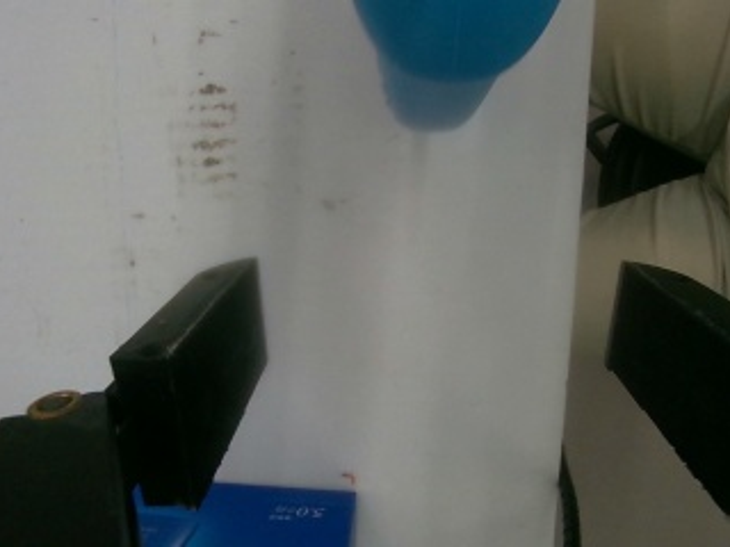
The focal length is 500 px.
distance the spot at pixel (x=140, y=151) and the bottle at (x=452, y=58)
Reply in plain English.
278 millimeters
What's the camera depth reading for the bottle at (x=452, y=58)? Reply in plain English.
Its depth is about 105 millimeters.
Give the depth of the spot at pixel (x=140, y=151) relative to the camera. Reply in plain English.
The spot at pixel (x=140, y=151) sits about 326 millimeters away.
Does the gap between the lens and the spot at pixel (x=80, y=288) exceed 500 millimeters?
no
How far apart, point to point, are the spot at pixel (x=587, y=475) and the spot at pixel (x=384, y=454)? Reply in plain English.
Estimated: 828 millimeters.
how far between the spot at pixel (x=80, y=288) and the spot at pixel (x=297, y=119)
Reply in plain English.
approx 184 millimeters
Checking: how far is the spot at pixel (x=49, y=381) from my camera right now? Reply in plain English.
349 millimeters.
